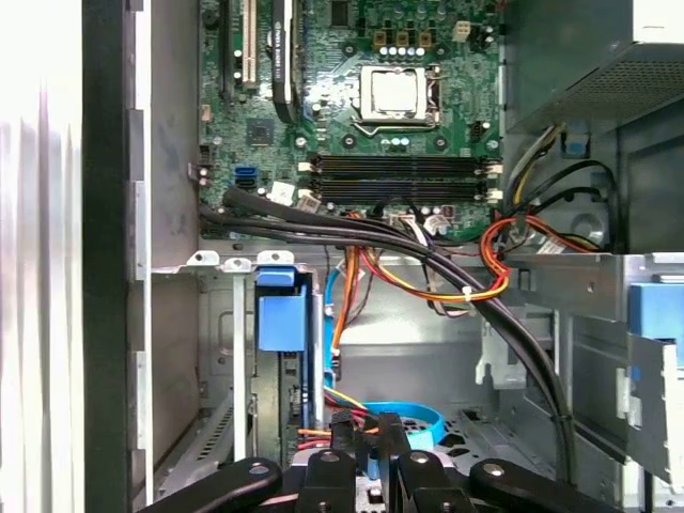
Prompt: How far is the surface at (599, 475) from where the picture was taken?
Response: 0.22m.

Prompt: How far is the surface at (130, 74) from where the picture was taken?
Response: 0.19m.

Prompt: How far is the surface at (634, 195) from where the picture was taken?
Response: 0.34m.

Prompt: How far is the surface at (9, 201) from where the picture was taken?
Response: 0.35m.

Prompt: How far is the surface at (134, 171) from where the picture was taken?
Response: 0.19m.

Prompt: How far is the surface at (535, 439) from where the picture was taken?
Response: 0.29m.

